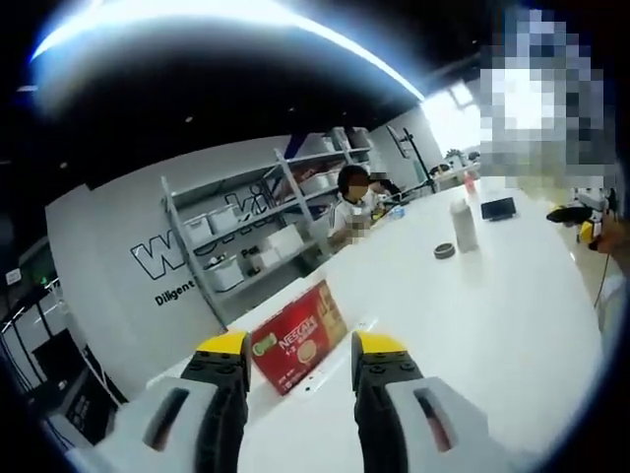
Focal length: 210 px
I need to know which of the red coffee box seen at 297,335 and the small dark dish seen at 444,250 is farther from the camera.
the small dark dish
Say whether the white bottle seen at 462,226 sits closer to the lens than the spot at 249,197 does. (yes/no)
yes
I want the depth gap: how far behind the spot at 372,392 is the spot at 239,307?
236.0 centimetres
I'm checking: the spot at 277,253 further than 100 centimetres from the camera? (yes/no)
yes
